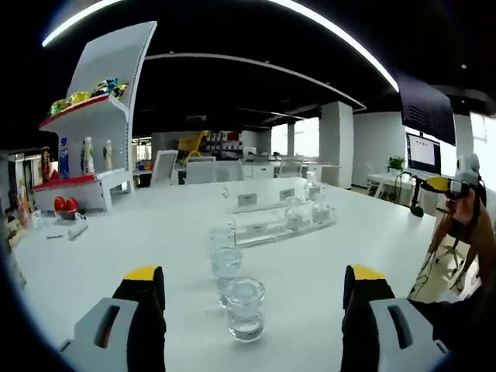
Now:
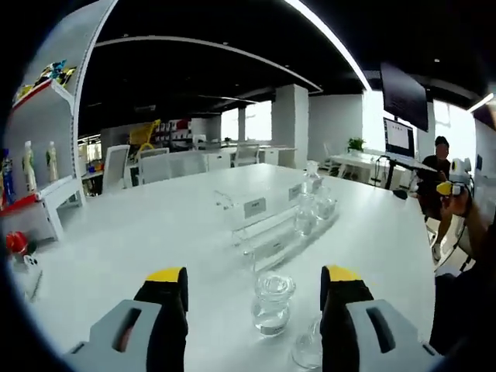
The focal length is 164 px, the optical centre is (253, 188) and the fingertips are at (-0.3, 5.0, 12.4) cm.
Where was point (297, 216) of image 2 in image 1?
[285, 214]
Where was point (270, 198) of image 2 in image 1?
[262, 196]
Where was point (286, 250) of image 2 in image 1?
[267, 237]
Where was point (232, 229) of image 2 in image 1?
[230, 213]
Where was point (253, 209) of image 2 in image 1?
[246, 201]
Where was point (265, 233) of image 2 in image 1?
[254, 223]
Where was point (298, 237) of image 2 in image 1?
[283, 231]
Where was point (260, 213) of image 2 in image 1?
[251, 205]
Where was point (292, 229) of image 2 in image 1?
[279, 224]
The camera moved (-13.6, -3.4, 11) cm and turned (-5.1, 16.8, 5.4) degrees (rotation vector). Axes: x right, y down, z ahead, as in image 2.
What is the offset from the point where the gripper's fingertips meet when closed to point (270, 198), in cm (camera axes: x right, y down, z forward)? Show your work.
Match in image 1: (262, 196)
Lens distortion: small
With the camera's turn undone = (262, 196) rotated by (5.1, -16.8, -5.4) degrees = (213, 183)
Shift in x = 213 − 270 = -57 px
Pixels from centre = 213 − 253 = -40 px
Depth = (focal length × move right − pixels from centre × move ahead) / shift = (164 × (-13.6) − (-40) × 11) / (-57) = (-2230.4 − (-440)) / (-57) = -1790.4 / (-57) = 31.4 cm
Right of the camera = (x − centre x) × depth / focal length = (270 − 253) × 31.4 / 164 = 3.3 cm
Down from the camera = (y − centre y) × depth / focal length = (198 − 188) × 31.4 / 164 = 1.9 cm
Offset = (right, down, depth) − fingertips = (3.3, 1.9, 31.4) − (-0.3, 5.0, 12.4) = (3.6, -3.1, 19.0) cm
Between the fingers? no
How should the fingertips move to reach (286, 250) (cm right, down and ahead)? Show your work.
Match in image 1: (267, 237)
Lens distortion: small
With the camera's turn undone = (267, 237) rotated by (5.1, -16.8, -5.4) degrees = (223, 223)
Shift in x = 223 − 286 = -63 px
Pixels from centre = 223 − 253 = -30 px
Depth = (focal length × move right − pixels from centre × move ahead) / shift = (164 × (-13.6) − (-30) × 11) / (-63) = (-2230.4 − (-330)) / (-63) = -1900.4 / (-63) = 30.2 cm
Right of the camera ≈ 6.5 cm
Down from the camera ≈ 12.1 cm
Offset = (right, down, depth) − fingertips = (6.5, 12.1, 30.2) − (-0.3, 5.0, 12.4) = (6.8, 7.1, 17.8) cm
Between the fingers? no
